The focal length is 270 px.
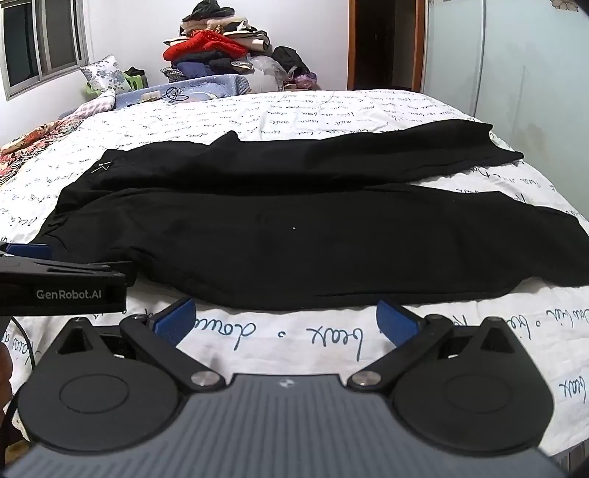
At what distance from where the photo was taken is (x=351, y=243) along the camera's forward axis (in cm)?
24.1

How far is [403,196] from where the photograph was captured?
0.284m

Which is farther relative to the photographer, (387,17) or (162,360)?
(387,17)

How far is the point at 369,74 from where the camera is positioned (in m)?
2.856

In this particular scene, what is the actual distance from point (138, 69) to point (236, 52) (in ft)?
4.498

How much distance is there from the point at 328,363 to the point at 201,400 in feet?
0.405

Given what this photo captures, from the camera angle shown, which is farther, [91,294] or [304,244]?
[304,244]

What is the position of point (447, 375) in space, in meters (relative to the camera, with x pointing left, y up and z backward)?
(-0.037, -0.033, -0.052)

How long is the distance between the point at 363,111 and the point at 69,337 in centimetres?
63.9

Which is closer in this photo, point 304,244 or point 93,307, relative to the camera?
point 93,307

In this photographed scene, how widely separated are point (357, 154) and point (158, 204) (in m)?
0.279

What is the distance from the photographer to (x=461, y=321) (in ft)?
0.545

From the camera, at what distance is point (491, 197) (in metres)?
0.274

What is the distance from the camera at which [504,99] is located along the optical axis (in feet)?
2.056

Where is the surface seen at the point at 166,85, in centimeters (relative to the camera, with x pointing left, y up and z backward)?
(70.7, 86.1, -123.8)

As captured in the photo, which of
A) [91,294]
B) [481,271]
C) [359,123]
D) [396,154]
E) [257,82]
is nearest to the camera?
[91,294]

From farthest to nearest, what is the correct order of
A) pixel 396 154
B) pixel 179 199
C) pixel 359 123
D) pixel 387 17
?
pixel 387 17 > pixel 359 123 > pixel 396 154 > pixel 179 199

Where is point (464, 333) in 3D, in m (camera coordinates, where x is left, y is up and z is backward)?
(-0.061, -0.034, -0.079)

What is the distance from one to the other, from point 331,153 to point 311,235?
17.6 cm

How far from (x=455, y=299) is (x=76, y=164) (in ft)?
2.232

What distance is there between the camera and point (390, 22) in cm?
269.9

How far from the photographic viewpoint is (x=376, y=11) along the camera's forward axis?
235.4 centimetres

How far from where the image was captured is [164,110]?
698 mm
